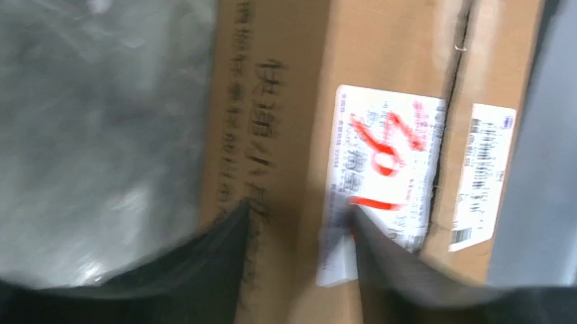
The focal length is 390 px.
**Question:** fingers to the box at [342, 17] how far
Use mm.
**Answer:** Roughly 72 millimeters

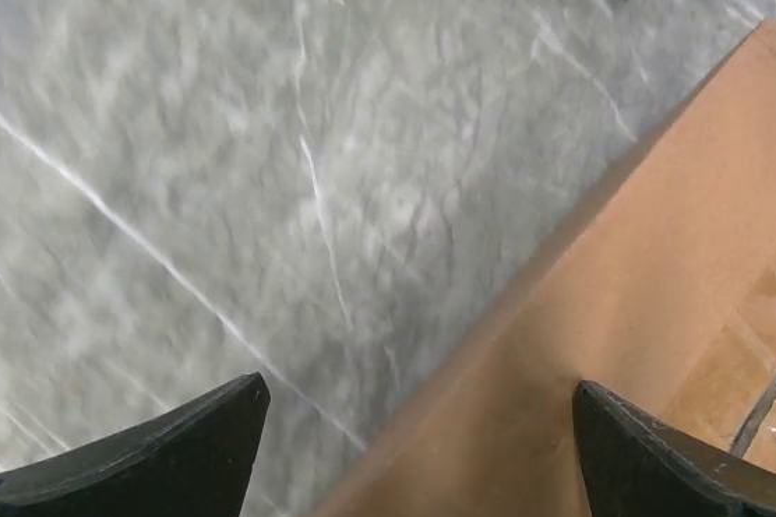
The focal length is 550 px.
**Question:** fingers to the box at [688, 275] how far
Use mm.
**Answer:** Roughly 87 millimeters

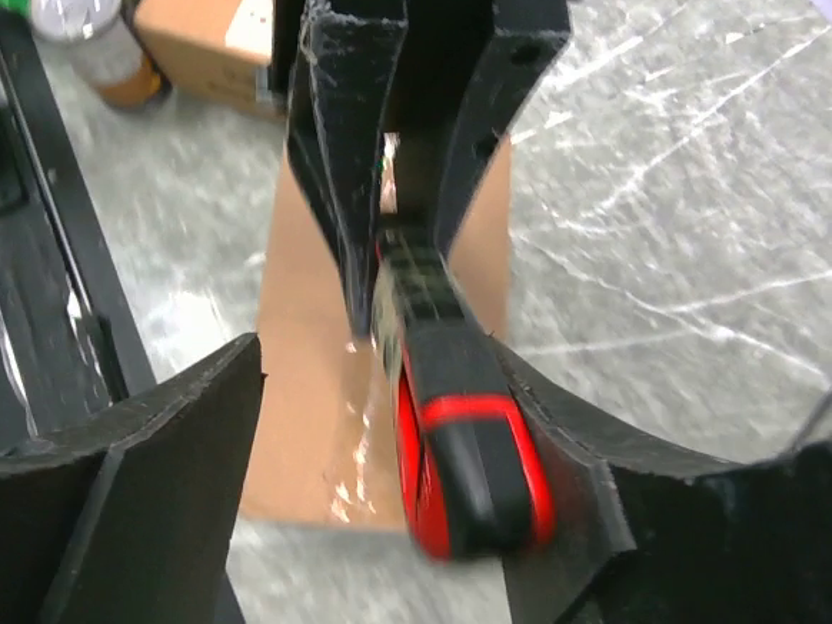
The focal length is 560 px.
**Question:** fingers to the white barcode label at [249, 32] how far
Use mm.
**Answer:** Roughly 377 millimeters

